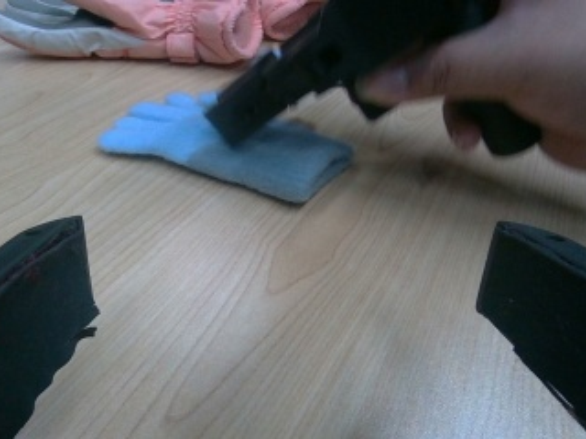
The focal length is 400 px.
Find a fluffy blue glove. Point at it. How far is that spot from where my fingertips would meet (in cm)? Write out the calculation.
Where the fingertips would meet: pixel (281, 246), depth: about 11.4 cm
Fluffy blue glove: pixel (286, 160), depth: about 19.9 cm
Forward = object depth - fingertip depth = 19.9 - 11.4 = 8.5 cm
Right of the fingertips: about 1.0 cm
Down from the fingertips: about -3.7 cm
Straight-line distance = sqrt(forward^2 + right^2 + down^2) = sqrt(8.5^2 + 1.0^2 + (-3.7)^2) = 9.3 cm
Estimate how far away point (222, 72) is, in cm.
31.3
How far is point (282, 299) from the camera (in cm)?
15.4
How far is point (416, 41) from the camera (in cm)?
14.7
